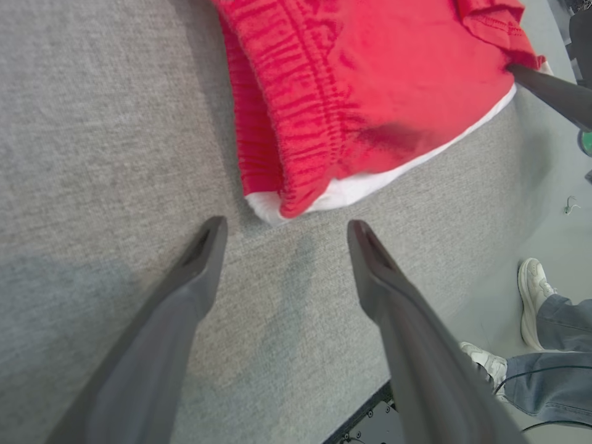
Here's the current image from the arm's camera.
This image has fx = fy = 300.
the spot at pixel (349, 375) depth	0.14 m.
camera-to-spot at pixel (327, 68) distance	0.08 m.
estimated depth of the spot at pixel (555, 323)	0.84 m.
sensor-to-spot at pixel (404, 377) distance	0.07 m.
